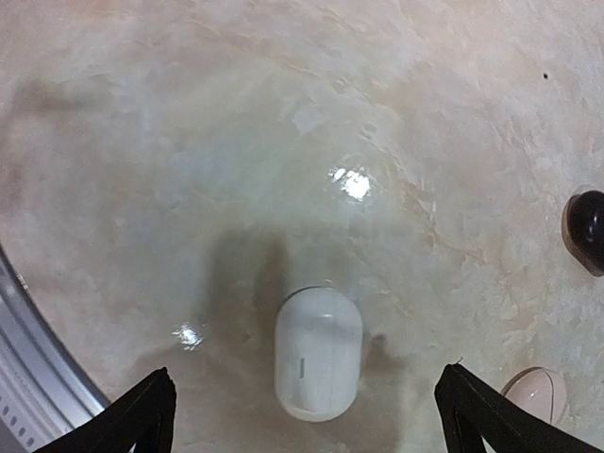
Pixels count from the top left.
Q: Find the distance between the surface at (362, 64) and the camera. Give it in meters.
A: 0.155 meters
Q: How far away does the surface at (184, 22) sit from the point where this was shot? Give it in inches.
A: 6.1 inches
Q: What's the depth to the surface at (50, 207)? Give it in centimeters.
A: 15.5 centimeters
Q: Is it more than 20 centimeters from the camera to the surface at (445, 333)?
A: no
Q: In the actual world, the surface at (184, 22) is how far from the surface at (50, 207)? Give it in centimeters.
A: 13.8 centimeters
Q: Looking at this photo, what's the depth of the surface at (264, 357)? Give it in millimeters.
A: 153 millimeters
